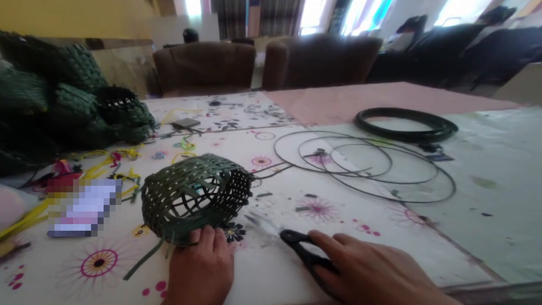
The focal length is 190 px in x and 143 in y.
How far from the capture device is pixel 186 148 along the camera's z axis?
1.748ft

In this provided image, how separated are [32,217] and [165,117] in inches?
24.69

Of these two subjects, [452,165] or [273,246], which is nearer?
[273,246]

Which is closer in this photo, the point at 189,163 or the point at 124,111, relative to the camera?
the point at 189,163

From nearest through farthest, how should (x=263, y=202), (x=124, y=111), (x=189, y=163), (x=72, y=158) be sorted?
(x=189, y=163) < (x=263, y=202) < (x=72, y=158) < (x=124, y=111)

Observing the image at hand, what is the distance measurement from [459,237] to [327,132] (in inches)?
18.13

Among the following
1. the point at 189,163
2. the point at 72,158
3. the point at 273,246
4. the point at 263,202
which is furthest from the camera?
the point at 72,158

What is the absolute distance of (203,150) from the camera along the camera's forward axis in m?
0.53

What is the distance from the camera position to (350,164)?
1.705 ft

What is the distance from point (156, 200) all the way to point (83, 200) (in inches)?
9.99

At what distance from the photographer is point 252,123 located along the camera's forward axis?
74.9 centimetres

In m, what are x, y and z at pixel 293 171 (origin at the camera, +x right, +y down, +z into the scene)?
(0.051, 0.061, 0.467)

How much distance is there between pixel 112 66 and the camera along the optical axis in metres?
1.32

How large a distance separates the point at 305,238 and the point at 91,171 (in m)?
0.54

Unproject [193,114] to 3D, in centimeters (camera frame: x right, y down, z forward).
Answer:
(-33.8, -22.2, 81.0)

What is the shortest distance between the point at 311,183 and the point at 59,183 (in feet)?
1.85

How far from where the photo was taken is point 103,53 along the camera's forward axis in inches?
49.06

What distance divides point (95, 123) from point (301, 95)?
964mm

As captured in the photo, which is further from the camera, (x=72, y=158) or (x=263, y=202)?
(x=72, y=158)

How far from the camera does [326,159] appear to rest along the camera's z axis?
1.750 ft

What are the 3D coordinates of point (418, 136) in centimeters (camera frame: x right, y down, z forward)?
(43.6, -5.3, 72.2)

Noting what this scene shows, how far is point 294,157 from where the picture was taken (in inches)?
20.99

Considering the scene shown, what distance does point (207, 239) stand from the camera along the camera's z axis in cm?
22.1
